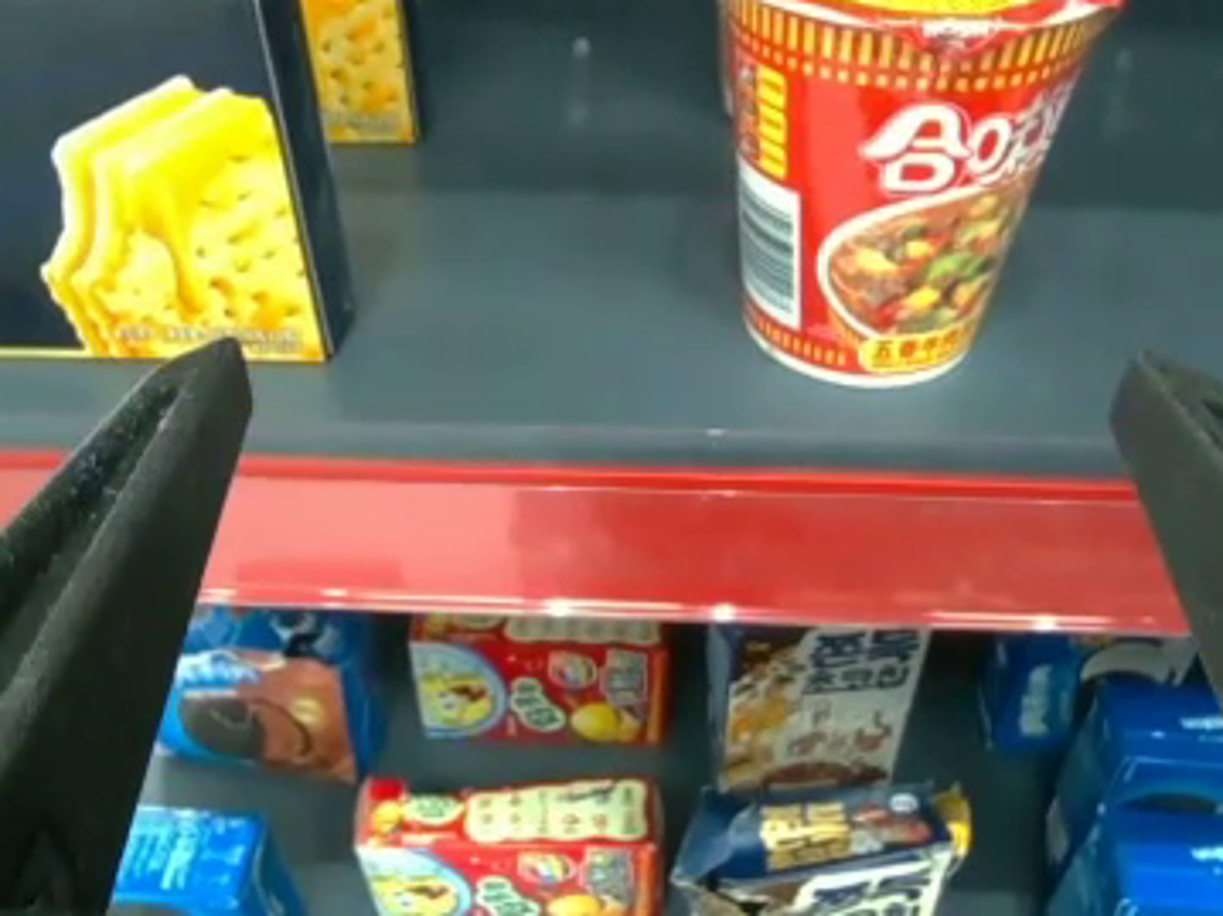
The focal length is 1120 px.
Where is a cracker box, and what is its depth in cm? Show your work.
Location: (512, 856)
Edges: (359, 851), (659, 851)
Size in pixels = 659 - 359 = 300 px
Real size: about 15.2 cm
Depth = focal length * real size / size in pixels = 1120 * 15.2 / 300 = 56.7 cm
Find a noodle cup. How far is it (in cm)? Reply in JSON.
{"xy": [921, 5], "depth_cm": 22.7}
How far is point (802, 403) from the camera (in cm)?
29.3
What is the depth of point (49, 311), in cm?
30.7
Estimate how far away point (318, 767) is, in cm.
66.7
